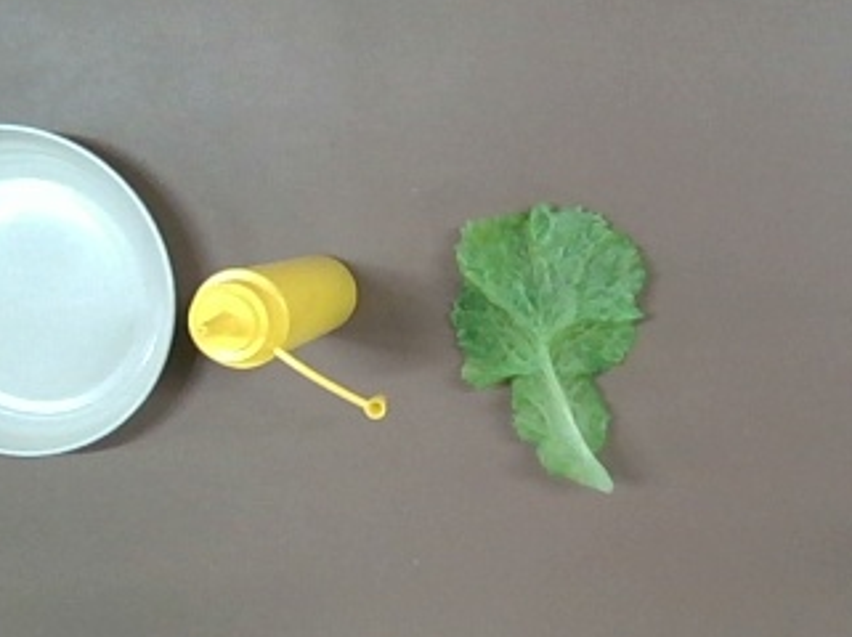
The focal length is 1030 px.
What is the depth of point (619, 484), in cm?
63.8
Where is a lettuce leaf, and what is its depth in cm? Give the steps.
Location: (550, 325)
Opposite edges: (458, 338), (627, 353)
Apparent size = sqrt((627 - 458)**2 + (353 - 338)**2) = 170 px
True size ~ 10.2 cm
Distance = focal length * true size / apparent size = 1030 * 10.2 / 170 = 61.8 cm
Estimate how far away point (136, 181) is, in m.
0.620
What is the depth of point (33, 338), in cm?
63.3
